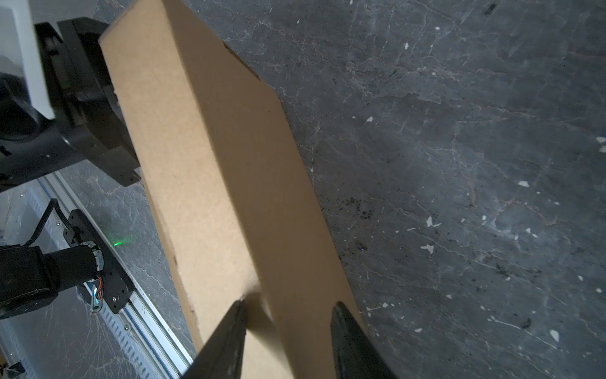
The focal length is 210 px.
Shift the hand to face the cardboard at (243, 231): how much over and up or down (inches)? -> left 0.9; up 1.1
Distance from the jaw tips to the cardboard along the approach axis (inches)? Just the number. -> 0.6
